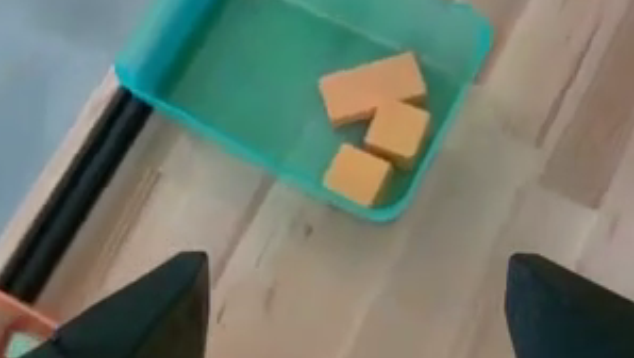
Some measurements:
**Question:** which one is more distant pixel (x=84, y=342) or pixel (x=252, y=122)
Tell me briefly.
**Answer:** Out of pixel (x=84, y=342) and pixel (x=252, y=122), the one further from the camera is pixel (x=252, y=122).

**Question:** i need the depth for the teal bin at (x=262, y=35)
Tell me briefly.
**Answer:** The teal bin at (x=262, y=35) appears at a camera distance of 0.453 m.

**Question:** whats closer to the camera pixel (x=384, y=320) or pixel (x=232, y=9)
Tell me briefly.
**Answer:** Between pixel (x=384, y=320) and pixel (x=232, y=9), the lens is nearest to pixel (x=384, y=320).

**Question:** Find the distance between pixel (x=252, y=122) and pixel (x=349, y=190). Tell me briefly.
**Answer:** A straight line from pixel (x=252, y=122) to pixel (x=349, y=190) would be 0.087 m long.

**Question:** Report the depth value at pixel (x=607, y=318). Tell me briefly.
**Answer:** From the lens, pixel (x=607, y=318) is about 0.083 m away.

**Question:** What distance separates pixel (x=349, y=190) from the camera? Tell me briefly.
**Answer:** Pixel (x=349, y=190) lies at roughly 0.390 m from the camera.

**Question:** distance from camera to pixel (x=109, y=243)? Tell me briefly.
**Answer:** In this image, the depth of pixel (x=109, y=243) is roughly 0.428 m.

